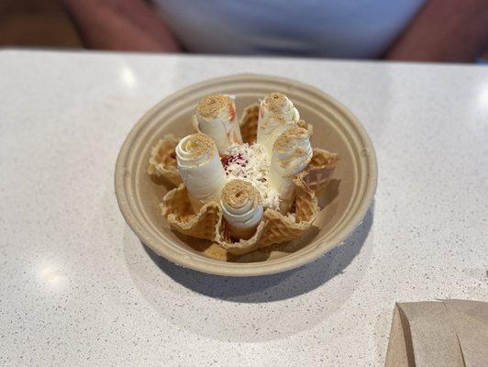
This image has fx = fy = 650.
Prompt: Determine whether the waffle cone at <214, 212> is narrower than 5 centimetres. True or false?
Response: false

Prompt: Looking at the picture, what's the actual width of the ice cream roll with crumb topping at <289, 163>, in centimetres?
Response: Something like 2.6 centimetres.

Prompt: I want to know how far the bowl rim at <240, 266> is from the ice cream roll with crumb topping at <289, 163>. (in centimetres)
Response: They're about 8.4 centimetres apart.

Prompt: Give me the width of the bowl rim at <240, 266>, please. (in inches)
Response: I'd put it at 7.2 inches.

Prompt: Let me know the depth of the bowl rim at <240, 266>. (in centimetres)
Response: Its depth is about 44.4 centimetres.

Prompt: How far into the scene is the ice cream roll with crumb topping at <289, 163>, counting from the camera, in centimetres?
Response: Close to 47.2 centimetres.

